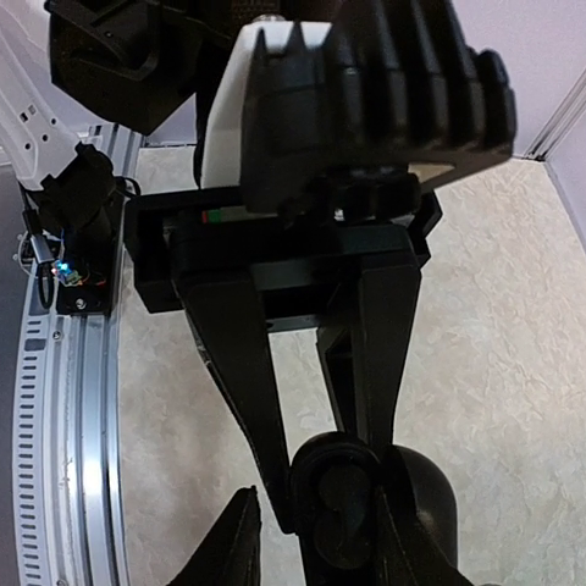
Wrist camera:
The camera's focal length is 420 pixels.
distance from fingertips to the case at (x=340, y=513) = 0.6cm
